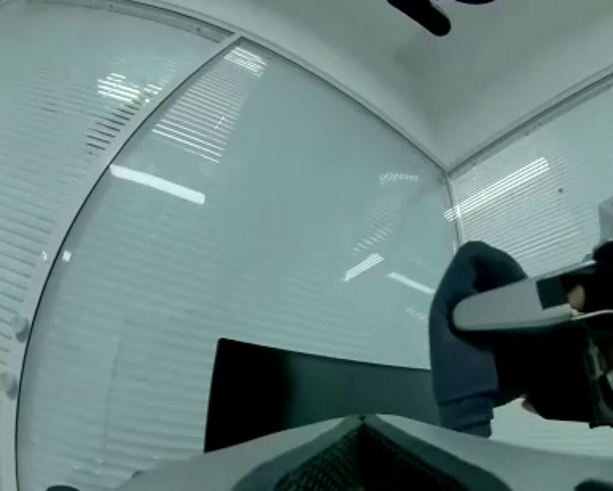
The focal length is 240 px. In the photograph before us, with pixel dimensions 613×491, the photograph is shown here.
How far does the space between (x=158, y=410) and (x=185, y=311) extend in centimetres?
18.9

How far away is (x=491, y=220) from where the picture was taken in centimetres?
95.6

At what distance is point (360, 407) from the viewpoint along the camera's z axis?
29.8cm

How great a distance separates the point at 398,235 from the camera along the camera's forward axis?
0.850 m

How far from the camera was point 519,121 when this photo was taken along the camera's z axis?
951mm

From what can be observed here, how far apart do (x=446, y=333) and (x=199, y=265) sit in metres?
0.487

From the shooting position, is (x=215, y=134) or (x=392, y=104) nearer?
(x=215, y=134)

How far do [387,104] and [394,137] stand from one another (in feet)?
0.976

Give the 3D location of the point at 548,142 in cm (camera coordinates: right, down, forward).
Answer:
(109.5, -57.0, 79.1)

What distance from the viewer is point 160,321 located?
421 mm

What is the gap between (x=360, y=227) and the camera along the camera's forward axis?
769 mm

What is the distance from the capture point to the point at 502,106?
3.672 feet

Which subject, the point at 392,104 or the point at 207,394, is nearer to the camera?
the point at 207,394

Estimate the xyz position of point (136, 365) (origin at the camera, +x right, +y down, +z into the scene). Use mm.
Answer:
(-316, 196, 366)

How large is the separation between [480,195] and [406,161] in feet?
1.404

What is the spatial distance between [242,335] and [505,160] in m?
1.419

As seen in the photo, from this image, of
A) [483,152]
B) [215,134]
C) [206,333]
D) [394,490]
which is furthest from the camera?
[483,152]

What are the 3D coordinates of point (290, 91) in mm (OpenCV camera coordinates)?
(-80, -614, 932)

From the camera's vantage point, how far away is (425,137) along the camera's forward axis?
1380 millimetres

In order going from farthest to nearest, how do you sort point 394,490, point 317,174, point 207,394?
1. point 317,174
2. point 207,394
3. point 394,490

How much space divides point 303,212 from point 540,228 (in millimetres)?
944

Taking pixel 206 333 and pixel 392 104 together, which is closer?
pixel 206 333

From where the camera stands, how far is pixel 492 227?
36.76 inches
